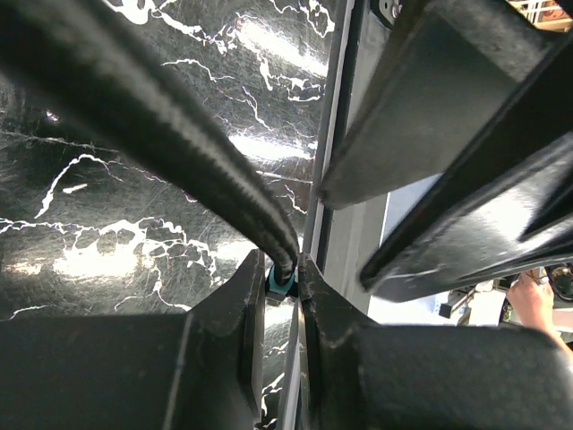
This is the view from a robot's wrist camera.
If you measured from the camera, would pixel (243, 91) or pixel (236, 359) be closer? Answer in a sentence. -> Pixel (236, 359) is closer to the camera.
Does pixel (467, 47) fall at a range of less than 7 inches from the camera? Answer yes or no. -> Yes.
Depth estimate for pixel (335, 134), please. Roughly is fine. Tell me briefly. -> Close to 14 inches.
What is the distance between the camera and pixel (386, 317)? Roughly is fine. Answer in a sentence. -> It's roughly 21 inches from the lens.
